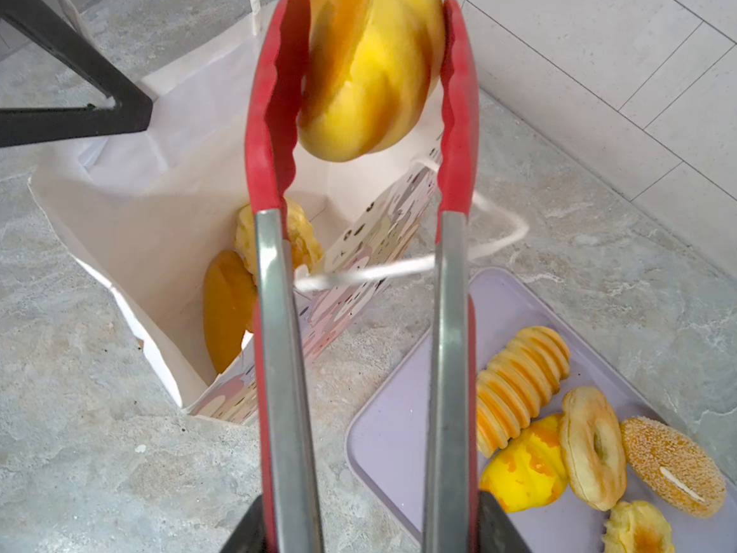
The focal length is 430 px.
- estimated depth of the lilac tray at pixel (398,441): 42.3 cm
- the spot at pixel (93,549) vs the spot at pixel (173,47) nearer: the spot at pixel (93,549)
- less depth (the spot at pixel (718,238) vs the spot at pixel (279,152)): the spot at pixel (279,152)
- the spot at pixel (61,514) depth (from camera): 36.2 cm
- distance from camera to the spot at pixel (568,173): 57.8 cm
- the spot at pixel (551,547) depth (from camera): 41.6 cm
